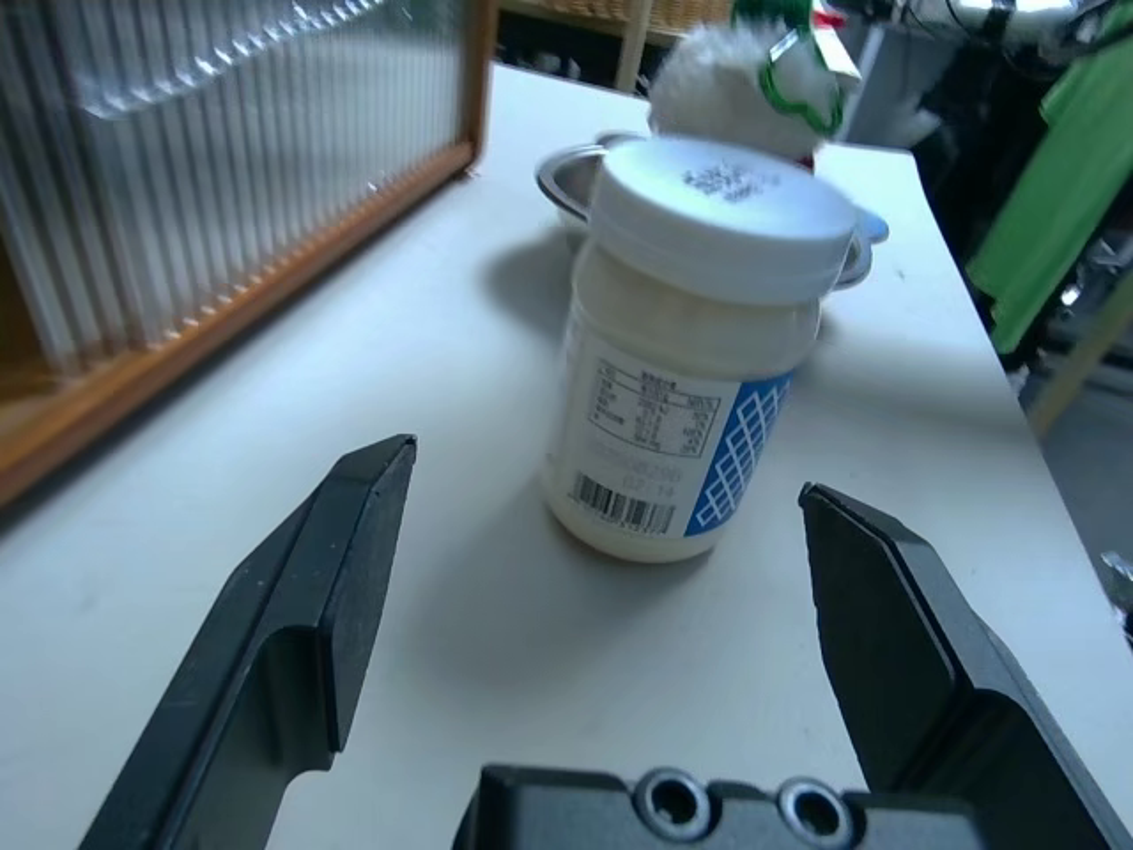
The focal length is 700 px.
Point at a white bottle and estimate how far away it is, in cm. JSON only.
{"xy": [717, 247], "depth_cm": 15.8}
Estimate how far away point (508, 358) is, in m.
0.30
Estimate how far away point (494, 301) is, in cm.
33.7
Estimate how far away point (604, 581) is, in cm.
21.2
